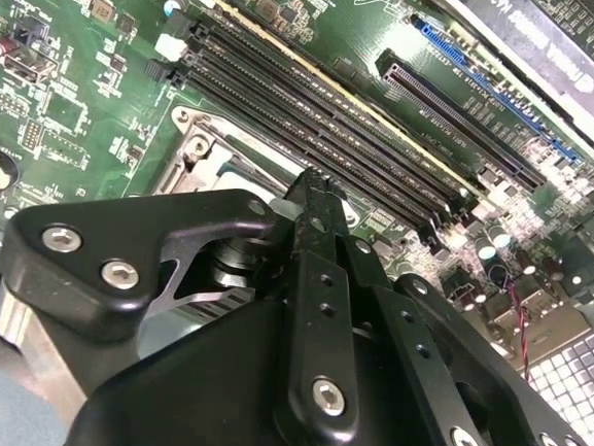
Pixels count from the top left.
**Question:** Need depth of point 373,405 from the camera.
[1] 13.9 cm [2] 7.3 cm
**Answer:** 2

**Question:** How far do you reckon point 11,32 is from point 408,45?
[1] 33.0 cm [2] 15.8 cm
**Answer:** 2

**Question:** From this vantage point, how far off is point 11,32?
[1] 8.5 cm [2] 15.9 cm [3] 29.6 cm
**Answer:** 2

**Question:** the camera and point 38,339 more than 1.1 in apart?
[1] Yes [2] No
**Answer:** 1

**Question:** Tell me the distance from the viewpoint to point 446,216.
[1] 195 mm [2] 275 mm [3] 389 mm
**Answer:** 1

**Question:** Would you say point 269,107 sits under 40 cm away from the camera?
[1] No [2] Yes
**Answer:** 2

